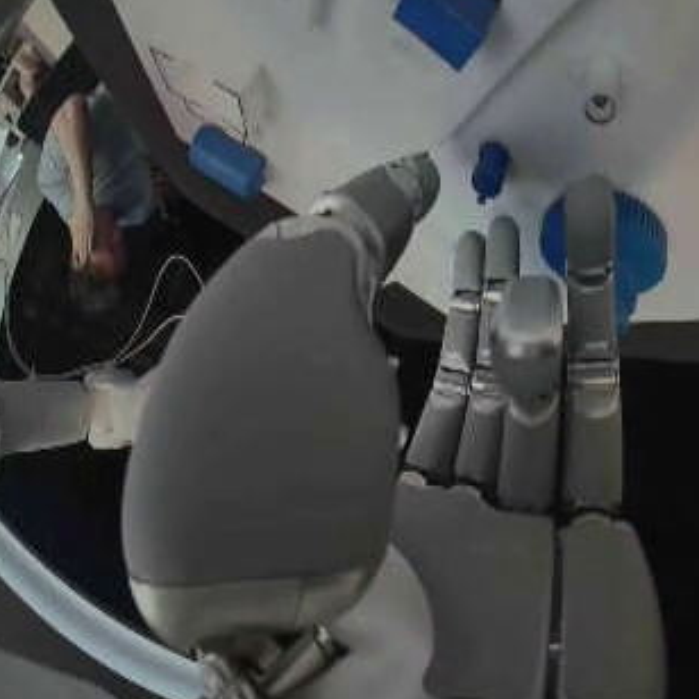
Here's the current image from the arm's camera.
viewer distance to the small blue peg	4.0 inches
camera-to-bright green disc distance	Not found
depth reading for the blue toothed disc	3.4 inches
